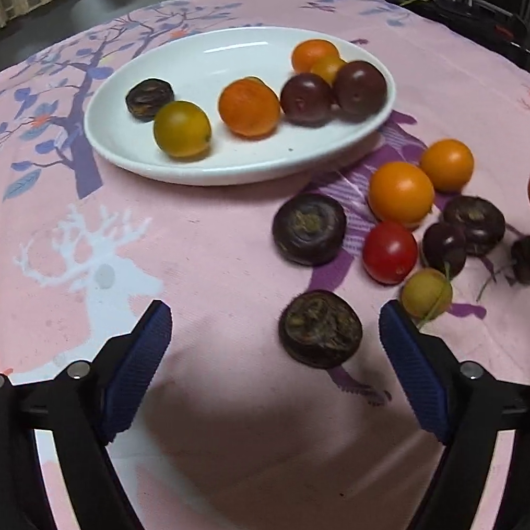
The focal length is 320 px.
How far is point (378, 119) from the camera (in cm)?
18.7
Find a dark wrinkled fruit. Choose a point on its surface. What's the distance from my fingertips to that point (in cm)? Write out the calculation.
Where the fingertips would meet: pixel (273, 306), depth ≈ 13.1 cm
Dark wrinkled fruit: pixel (320, 335), depth ≈ 12.7 cm
Forward = object depth - fingertip depth = 12.7 - 13.1 = -0.4 cm
Right of the fingertips ≈ 1.9 cm
Down from the fingertips ≈ 1.2 cm
Straight-line distance = √(forward² + right² + down²) = √((-0.4)² + 1.9² + 1.2²) = 2.3 cm
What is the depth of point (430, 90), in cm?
28.0
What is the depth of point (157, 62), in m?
0.289
